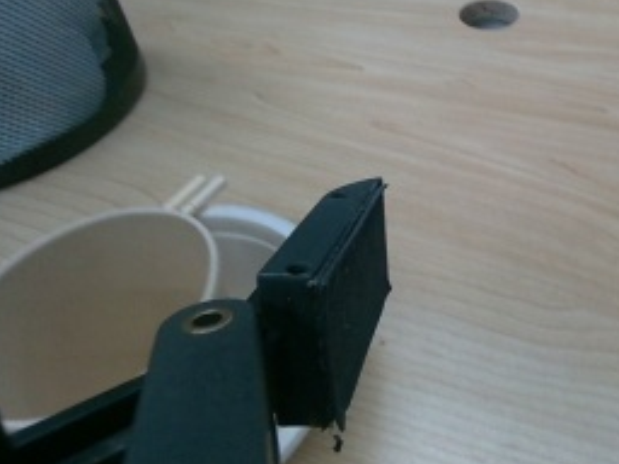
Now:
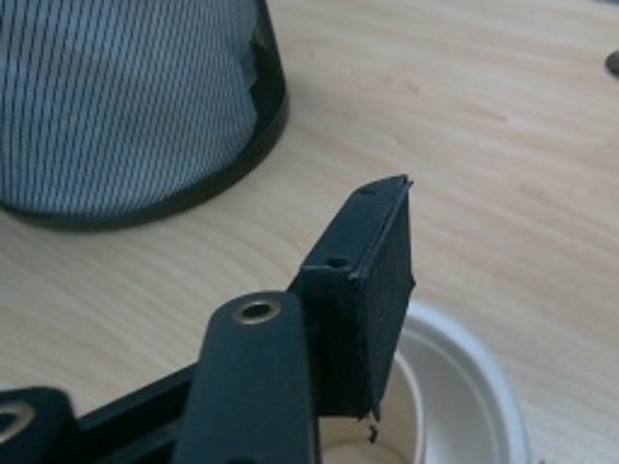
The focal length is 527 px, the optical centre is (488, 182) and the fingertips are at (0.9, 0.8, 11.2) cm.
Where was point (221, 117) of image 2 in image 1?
[62, 81]
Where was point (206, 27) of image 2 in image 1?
out of view
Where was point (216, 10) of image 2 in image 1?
out of view
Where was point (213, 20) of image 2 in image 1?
out of view
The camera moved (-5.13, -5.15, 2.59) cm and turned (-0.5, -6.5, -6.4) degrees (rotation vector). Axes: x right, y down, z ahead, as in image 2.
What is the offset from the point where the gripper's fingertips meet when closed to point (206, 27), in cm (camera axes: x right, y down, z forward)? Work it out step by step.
Match in image 1: out of view, so can't triangulate
Estimated depth ~ 28.2 cm
Right of the camera ~ -15.2 cm
Down from the camera ~ -8.4 cm
Offset = (right, down, depth) - fingertips = (-15.2, -8.4, 28.2) - (0.9, 0.8, 11.2) = (-16.1, -9.2, 17.0) cm
Is that point where the fingertips would close? no
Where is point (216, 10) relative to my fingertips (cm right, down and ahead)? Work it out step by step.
Match in image 1: out of view, so can't triangulate
Estimated depth ~ 28.4 cm
Right of the camera ~ -14.8 cm
Down from the camera ~ -9.4 cm
Offset = (right, down, depth) - fingertips = (-14.8, -9.4, 28.4) - (0.9, 0.8, 11.2) = (-15.7, -10.2, 17.2) cm
Is that point where the fingertips would close? no
